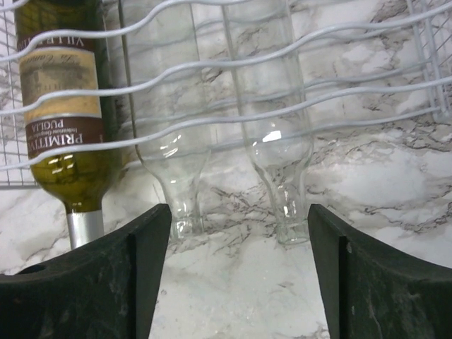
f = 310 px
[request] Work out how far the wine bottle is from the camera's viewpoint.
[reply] 0.254 meters
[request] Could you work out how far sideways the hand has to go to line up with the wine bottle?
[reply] left by 0.150 meters
